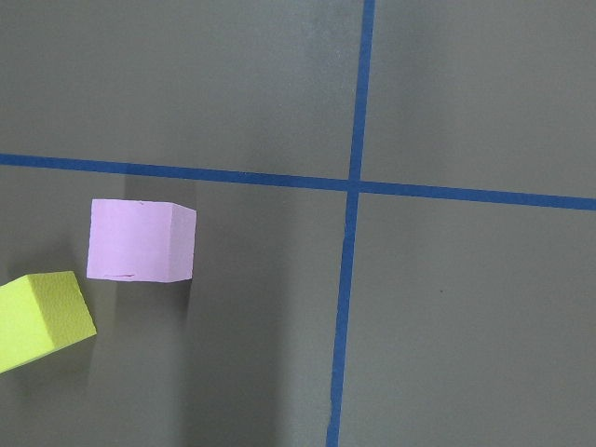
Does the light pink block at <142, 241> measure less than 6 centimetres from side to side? No
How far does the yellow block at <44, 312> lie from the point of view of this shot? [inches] 12.9
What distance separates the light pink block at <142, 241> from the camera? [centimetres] 32.0
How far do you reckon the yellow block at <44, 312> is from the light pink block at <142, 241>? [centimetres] 9.5
